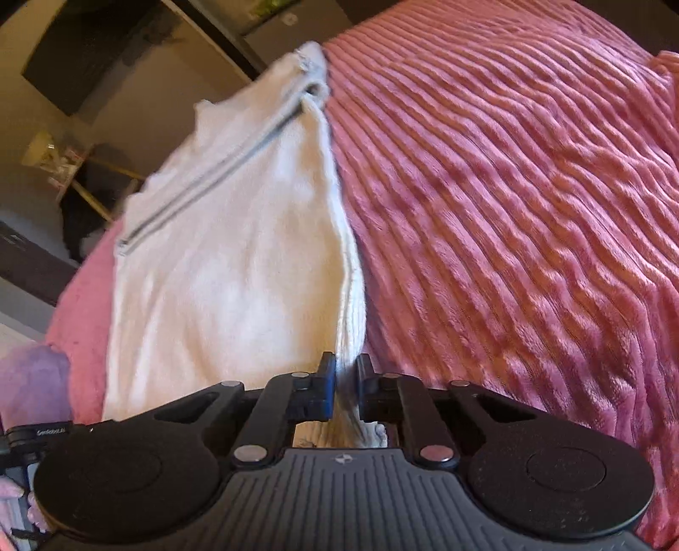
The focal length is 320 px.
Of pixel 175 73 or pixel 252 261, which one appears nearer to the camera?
pixel 252 261

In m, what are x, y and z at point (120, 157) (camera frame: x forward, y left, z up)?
(1.598, 1.496, 0.863)

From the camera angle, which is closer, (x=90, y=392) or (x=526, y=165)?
(x=526, y=165)

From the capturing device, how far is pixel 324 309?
0.180 m

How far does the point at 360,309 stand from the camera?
16.7 centimetres

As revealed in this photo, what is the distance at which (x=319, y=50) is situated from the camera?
1.089 ft

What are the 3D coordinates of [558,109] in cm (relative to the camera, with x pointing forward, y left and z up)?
(14.8, -14.0, 11.6)

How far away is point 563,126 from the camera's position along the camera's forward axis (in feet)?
0.473

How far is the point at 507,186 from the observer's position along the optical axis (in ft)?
0.509

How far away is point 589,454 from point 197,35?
6.428 ft

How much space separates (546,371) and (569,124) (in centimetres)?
15.2

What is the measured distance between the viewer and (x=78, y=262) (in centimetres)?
165.4

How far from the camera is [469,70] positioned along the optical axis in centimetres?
19.5

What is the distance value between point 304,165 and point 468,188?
14.3 cm

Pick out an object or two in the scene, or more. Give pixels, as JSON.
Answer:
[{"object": "dark panel", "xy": [85, 55]}]

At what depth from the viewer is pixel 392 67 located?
0.825 ft

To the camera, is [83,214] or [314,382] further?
[83,214]

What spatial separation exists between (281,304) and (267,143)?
20.4 cm
